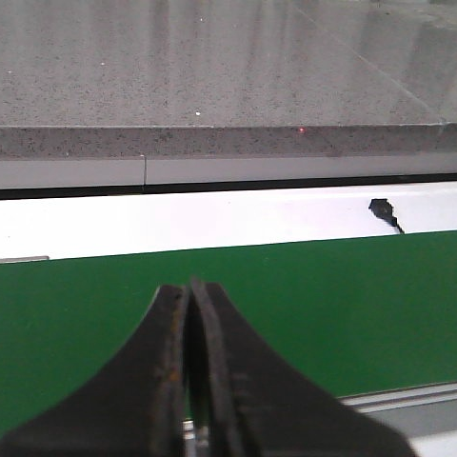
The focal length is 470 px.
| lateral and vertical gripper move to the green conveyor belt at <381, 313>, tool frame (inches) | right: 6.1, down: 5.3 |
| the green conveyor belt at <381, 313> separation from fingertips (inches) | 11.8 |
